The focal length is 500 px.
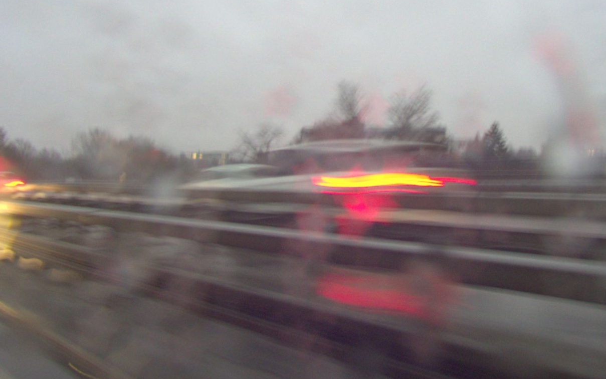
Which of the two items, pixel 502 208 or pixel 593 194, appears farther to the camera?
pixel 502 208

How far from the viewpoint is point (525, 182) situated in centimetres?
359

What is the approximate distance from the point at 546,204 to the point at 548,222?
1.00 ft

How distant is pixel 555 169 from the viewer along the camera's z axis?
135 inches

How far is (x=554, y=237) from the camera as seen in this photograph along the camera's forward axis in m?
3.82

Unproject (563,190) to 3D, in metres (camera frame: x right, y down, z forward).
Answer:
(1.82, 0.01, 3.35)

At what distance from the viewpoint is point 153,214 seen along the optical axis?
26.5ft

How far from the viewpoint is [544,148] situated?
3.31m

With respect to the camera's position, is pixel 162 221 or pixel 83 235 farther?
pixel 83 235

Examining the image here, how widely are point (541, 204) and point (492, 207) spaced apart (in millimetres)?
392

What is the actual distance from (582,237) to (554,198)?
0.51m

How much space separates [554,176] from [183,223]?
5692mm

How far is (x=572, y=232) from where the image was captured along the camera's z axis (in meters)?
3.70

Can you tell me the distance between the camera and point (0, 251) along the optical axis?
9201mm

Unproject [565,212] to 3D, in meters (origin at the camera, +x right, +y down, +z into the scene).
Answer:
(1.86, 0.16, 3.41)

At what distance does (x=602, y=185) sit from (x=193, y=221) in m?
5.27

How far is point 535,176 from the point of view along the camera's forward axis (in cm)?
357

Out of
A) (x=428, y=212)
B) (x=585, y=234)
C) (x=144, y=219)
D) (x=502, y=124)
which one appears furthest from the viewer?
(x=144, y=219)

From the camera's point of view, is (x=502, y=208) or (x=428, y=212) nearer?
(x=502, y=208)

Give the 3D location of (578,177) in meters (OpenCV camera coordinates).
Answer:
(1.93, -0.08, 3.35)

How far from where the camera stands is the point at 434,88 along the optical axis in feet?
21.8

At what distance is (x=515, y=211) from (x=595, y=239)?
2.03 feet

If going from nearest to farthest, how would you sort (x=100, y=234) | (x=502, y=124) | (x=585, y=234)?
(x=585, y=234), (x=502, y=124), (x=100, y=234)
